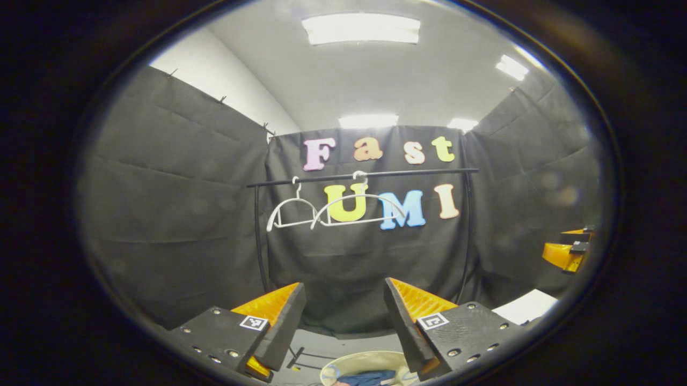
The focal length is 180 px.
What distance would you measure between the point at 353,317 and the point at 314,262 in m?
0.602

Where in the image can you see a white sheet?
[528, 307]

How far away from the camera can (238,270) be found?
0.833 m

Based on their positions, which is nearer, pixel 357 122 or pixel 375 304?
pixel 375 304

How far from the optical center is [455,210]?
1.058 metres

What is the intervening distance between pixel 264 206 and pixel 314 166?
0.521 m

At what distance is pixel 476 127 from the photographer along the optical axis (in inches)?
44.51

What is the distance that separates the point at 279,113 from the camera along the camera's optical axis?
2303 mm

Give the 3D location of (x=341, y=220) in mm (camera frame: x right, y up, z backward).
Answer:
(-11, -189, -1144)

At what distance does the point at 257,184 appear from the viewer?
66.7 cm

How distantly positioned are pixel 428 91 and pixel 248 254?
3.115m

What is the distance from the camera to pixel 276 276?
1.050 meters

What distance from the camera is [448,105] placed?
6.826 ft

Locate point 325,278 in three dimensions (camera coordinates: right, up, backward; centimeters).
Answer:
(-12.1, -64.4, -104.1)

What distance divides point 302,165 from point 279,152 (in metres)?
0.274

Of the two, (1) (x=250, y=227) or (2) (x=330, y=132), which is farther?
(2) (x=330, y=132)

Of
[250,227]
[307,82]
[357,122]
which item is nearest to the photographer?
[250,227]

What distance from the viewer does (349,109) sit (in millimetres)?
2692

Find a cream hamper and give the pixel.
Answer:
[346,364]
